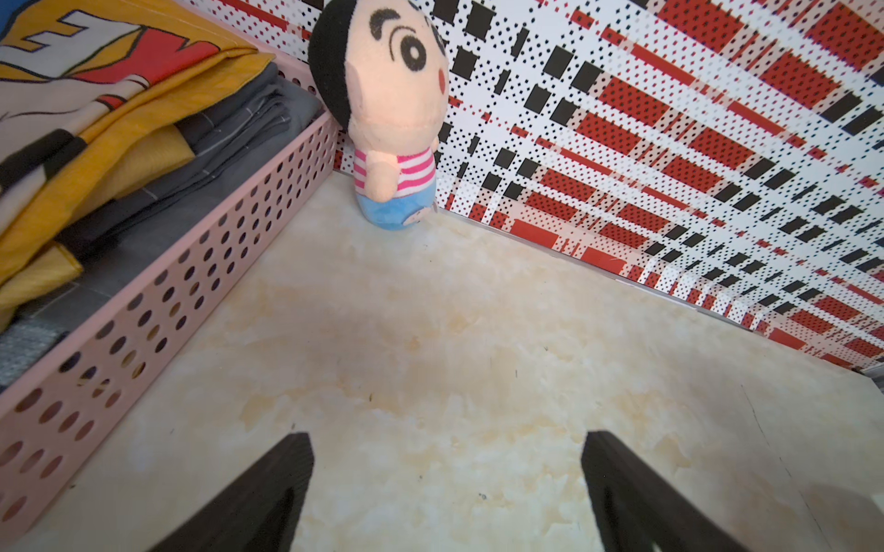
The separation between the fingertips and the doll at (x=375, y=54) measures 21.6cm.
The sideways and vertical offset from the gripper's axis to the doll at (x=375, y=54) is 4.5cm left and 11.6cm up.
